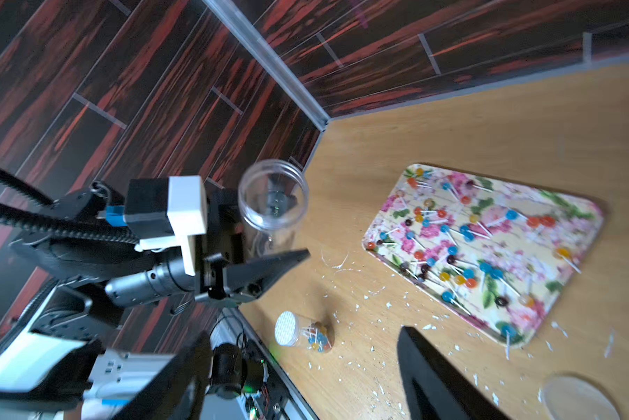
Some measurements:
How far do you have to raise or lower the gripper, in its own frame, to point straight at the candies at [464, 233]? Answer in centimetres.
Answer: down by 12.4
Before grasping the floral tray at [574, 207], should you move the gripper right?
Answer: Yes.
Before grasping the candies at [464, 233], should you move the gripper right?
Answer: Yes.
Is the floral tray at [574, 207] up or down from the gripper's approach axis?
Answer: down
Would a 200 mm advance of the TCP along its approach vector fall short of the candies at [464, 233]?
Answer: Yes.
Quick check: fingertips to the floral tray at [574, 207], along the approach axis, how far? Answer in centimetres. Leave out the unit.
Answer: 22.8
